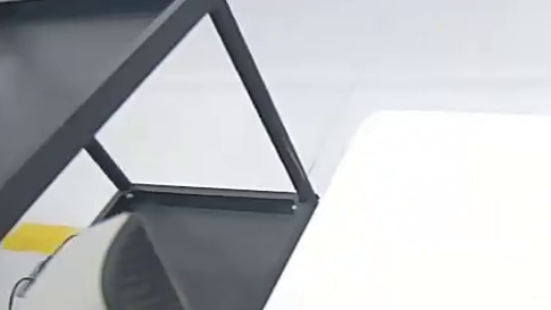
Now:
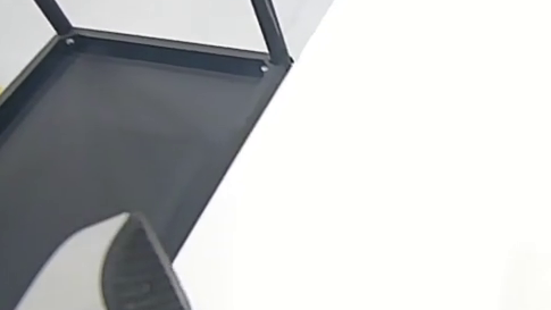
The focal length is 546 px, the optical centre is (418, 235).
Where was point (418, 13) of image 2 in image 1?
[413, 165]
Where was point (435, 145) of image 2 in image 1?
[430, 287]
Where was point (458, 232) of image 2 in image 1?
out of view
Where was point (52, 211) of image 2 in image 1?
out of view
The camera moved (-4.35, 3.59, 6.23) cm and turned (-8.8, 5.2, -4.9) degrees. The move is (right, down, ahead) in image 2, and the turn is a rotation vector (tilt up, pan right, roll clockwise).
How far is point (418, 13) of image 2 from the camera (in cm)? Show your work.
Match in image 1: (413, 165)
Lens distortion: small
With the camera's turn undone = (413, 165) rotated by (8.8, -5.2, 4.9) degrees = (372, 75)
Parallax in y = 75 - 13 = 62 px
Pixels from centre = 75 - 235 = -160 px
Depth = (focal length * move down - pixels from centre * move ahead) / parallax = (546 * 3.59 - (-160) * 6.23) / 62 = (1960.14 - (-996.8)) / 62 = 2956.94 / 62 = 47.7 cm
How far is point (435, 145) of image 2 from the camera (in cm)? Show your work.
Match in image 1: (430, 287)
Lens distortion: small
With the camera's turn undone = (430, 287) rotated by (8.8, -5.2, 4.9) degrees = (379, 202)
Parallax in y = 202 - 145 = 57 px
Pixels from centre = 202 - 235 = -33 px
Depth = (focal length * move down - pixels from centre * move ahead) / parallax = (546 * 3.59 - (-33) * 6.23) / 57 = (1960.14 - (-205.59)) / 57 = 2165.73 / 57 = 38.0 cm
